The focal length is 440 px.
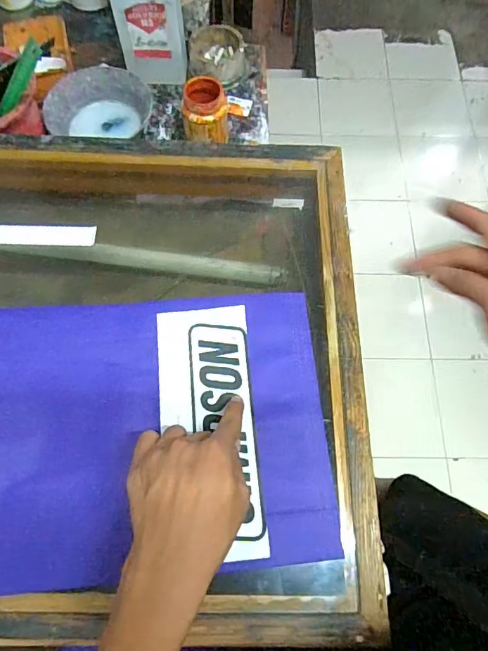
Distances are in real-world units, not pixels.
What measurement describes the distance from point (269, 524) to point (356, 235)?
1.053 metres

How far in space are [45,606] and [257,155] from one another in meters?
0.493

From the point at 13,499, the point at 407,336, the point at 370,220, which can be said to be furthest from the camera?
the point at 407,336

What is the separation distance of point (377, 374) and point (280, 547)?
112.3 cm

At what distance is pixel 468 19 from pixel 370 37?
1.267 feet

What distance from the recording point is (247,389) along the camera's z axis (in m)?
0.416

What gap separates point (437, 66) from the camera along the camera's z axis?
181.8 cm

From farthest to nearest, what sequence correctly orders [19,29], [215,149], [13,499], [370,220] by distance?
[370,220]
[19,29]
[215,149]
[13,499]

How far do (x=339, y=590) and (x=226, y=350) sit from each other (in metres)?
0.226

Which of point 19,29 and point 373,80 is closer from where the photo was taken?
point 19,29

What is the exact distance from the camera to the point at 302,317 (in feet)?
1.444

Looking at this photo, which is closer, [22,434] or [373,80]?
[22,434]

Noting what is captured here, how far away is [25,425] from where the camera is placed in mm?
396

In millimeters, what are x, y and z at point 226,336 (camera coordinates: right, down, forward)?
(-17, 11, 433)

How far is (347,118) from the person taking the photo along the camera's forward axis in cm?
178.3

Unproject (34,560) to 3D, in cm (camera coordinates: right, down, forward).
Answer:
(-17.4, 19.6, 36.7)

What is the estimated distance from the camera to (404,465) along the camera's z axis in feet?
4.361

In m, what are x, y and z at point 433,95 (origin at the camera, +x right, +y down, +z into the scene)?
(0.760, -0.921, 1.766)

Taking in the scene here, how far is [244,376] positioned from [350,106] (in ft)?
5.561

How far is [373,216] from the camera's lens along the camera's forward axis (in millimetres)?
1238

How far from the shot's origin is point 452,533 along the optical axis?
1.729 ft

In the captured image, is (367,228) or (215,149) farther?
(367,228)

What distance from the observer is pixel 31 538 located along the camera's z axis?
0.371 metres
